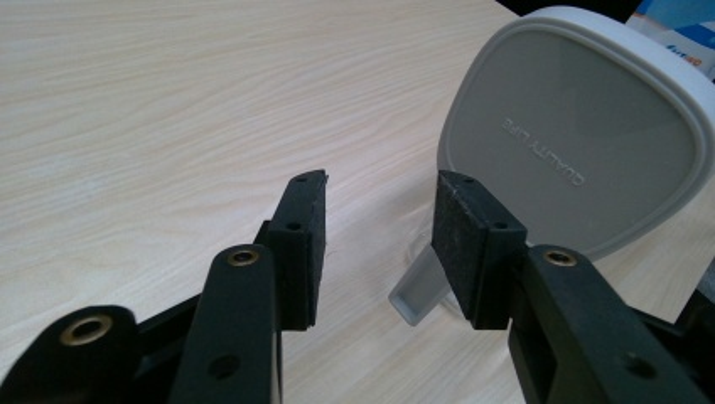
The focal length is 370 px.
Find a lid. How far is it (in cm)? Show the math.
Location: (575, 142)
Edge pixels: (480, 50), (678, 207)
Size in the image = sqrt((678 - 480)^2 + (207 - 50)^2) = 253 px
Actual size ≈ 7.2 cm
Distance = focal length * actual size / size in the image = 370 * 7.2 / 253 = 10.5 cm
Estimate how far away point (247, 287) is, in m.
0.065
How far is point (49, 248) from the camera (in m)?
0.207
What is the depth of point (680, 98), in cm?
8.8
